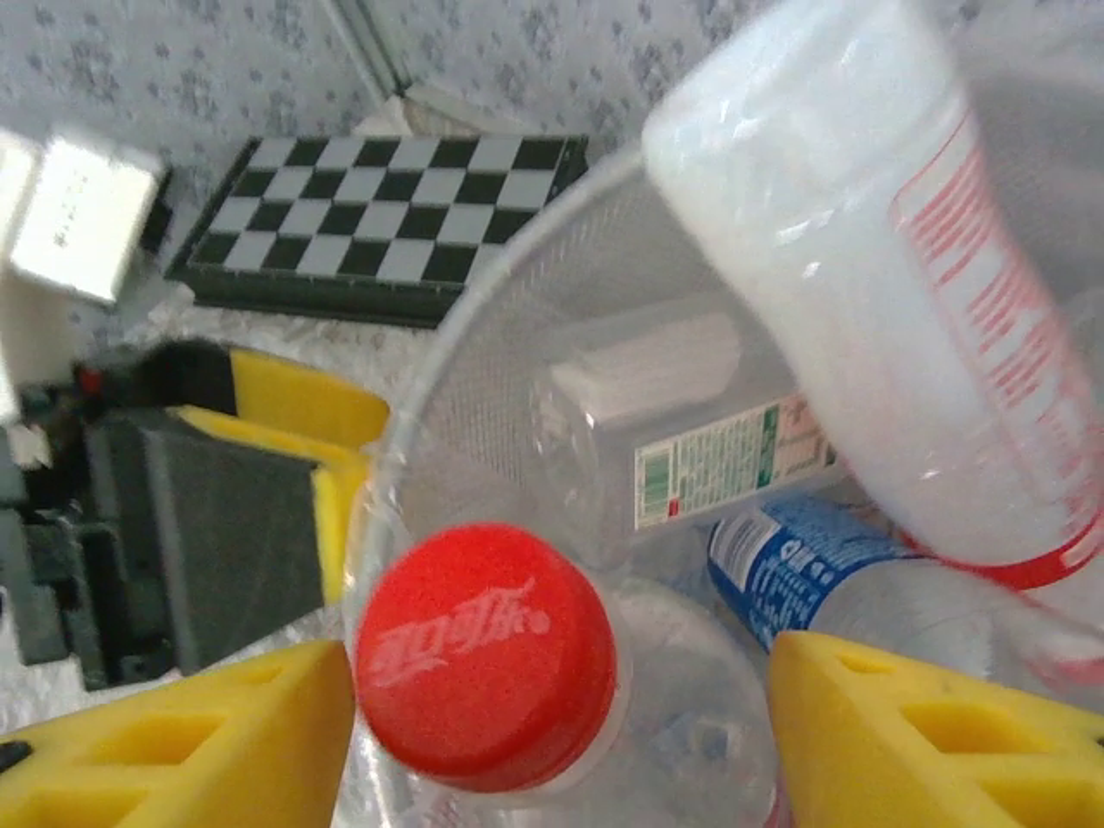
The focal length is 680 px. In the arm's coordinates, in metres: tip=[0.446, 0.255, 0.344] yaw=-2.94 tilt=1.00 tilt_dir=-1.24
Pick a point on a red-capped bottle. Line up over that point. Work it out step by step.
Red-capped bottle: at (487, 658)
Where the gripper would land: (561, 669)
Offset right in the picture ≈ -0.004 m
Offset up in the picture ≈ -0.002 m
Picture right, in the arm's axes = (cos(yaw), sin(yaw)) = (cos(-2.94), sin(-2.94)) = (-0.980, -0.200)
Picture up, in the arm's axes = (-sin(yaw), cos(yaw)) = (0.200, -0.980)
Move = offset right × picture right + offset up × picture up = -0.004 × (-0.980, -0.200) + (-0.002) × (0.200, -0.980) = (0.004, 0.003) m
Goal = tip + move = (0.446, 0.255) + (0.004, 0.003) = (0.450, 0.258) m
Distance to move = √(0.004² + 0.003²) = 0.005 m
Lined up already (within 0.02 m)? 0.005 < 0.02, so yes
